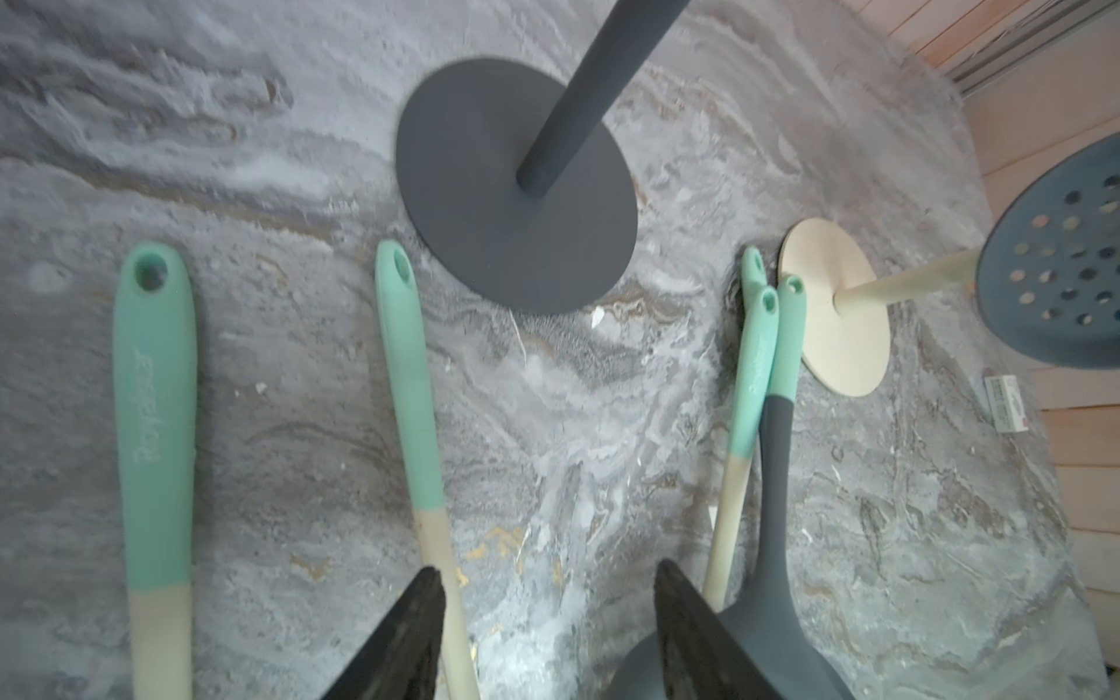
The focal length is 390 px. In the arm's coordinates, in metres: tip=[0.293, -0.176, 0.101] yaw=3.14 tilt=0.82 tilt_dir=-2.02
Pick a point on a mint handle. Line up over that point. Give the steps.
Mint handle: pixel (409, 375)
Going straight down, the gripper lands at: (466, 528)
Offset right in the picture ≈ -0.030 m
Offset up in the picture ≈ 0.058 m
Picture right, in the arm's axes = (cos(yaw), sin(yaw)) = (cos(3.14), sin(3.14)) = (-1.000, 0.002)
Picture up, in the arm's axes = (-sin(yaw), cos(yaw)) = (-0.002, -1.000)
Move = offset right × picture right + offset up × picture up = -0.030 × (-1.000, 0.002) + 0.058 × (-0.002, -1.000) = (0.030, -0.058) m
New position = tip + move = (0.293, -0.176) + (0.030, -0.058) = (0.323, -0.234) m
Distance to move = √(0.030² + (-0.058)²) = 0.065 m
Lined up before the move (within 0.02 m)? 0.065 ≥ 0.02, so no
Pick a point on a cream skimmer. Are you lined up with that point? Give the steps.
Cream skimmer: pixel (433, 521)
Going straight down, the gripper lands at: (466, 528)
Offset right in the picture ≈ -0.016 m
Offset up in the picture ≈ 0.005 m
Picture right, in the arm's axes = (cos(yaw), sin(yaw)) = (cos(3.14), sin(3.14)) = (-1.000, 0.002)
Picture up, in the arm's axes = (-sin(yaw), cos(yaw)) = (-0.002, -1.000)
Move = offset right × picture right + offset up × picture up = -0.016 × (-1.000, 0.002) + 0.005 × (-0.002, -1.000) = (0.016, -0.005) m
New position = tip + move = (0.293, -0.176) + (0.016, -0.005) = (0.309, -0.181) m
Distance to move = √(0.016² + (-0.005)²) = 0.017 m
Lined up (within 0.02 m)? 0.017 < 0.02, so yes
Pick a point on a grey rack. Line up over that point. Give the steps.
Grey rack: pixel (515, 201)
Going straight down, the gripper lands at: (466, 528)
Offset right in the picture ≈ 0.017 m
Offset up in the picture ≈ 0.152 m
Picture right, in the arm's axes = (cos(yaw), sin(yaw)) = (cos(3.14), sin(3.14)) = (-1.000, 0.002)
Picture up, in the arm's axes = (-sin(yaw), cos(yaw)) = (-0.002, -1.000)
Move = offset right × picture right + offset up × picture up = 0.017 × (-1.000, 0.002) + 0.152 × (-0.002, -1.000) = (-0.017, -0.152) m
New position = tip + move = (0.293, -0.176) + (-0.017, -0.152) = (0.276, -0.328) m
Distance to move = √((-0.017)² + (-0.152)²) = 0.153 m
Lined up before the move (within 0.02 m)? 0.153 ≥ 0.02, so no
